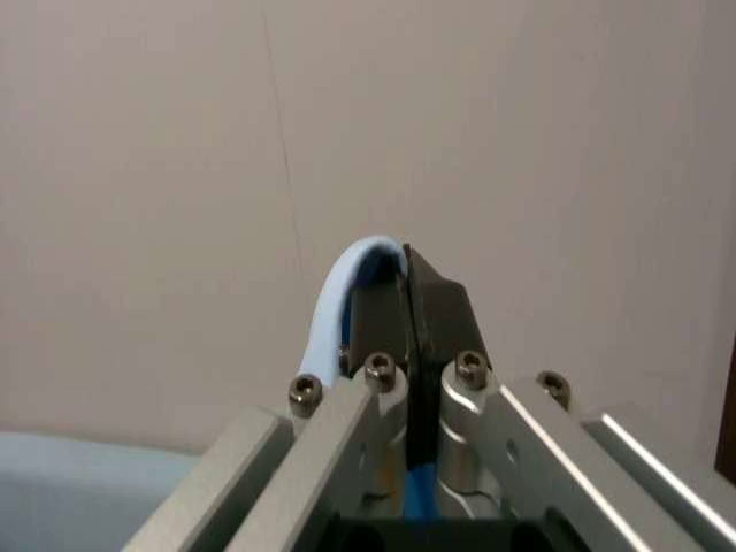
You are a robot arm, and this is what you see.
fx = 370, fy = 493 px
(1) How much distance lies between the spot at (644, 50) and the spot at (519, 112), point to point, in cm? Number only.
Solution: 17.1
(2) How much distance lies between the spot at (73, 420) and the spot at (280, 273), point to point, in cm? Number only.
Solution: 82.9
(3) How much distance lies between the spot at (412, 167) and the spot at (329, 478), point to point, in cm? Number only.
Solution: 62.1
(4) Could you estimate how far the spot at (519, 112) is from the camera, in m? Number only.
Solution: 0.585
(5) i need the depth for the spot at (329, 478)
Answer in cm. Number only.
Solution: 6.5
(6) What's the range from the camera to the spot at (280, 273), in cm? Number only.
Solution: 78.3
